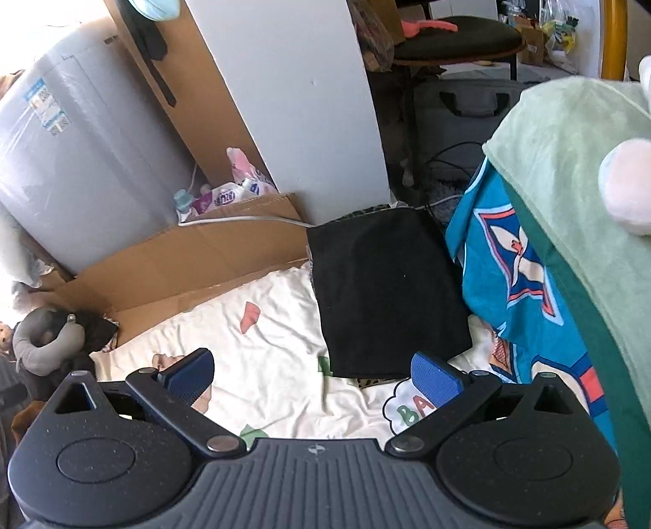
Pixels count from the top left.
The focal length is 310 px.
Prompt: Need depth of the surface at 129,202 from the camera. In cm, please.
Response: About 67 centimeters from the camera.

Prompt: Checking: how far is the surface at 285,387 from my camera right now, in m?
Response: About 0.60 meters from the camera.

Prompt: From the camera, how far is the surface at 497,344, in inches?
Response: 21 inches or so.

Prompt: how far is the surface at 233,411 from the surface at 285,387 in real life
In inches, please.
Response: Estimated: 5 inches.

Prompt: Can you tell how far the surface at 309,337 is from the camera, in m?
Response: It's about 0.66 meters away.

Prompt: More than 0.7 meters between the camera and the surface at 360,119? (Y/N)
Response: N

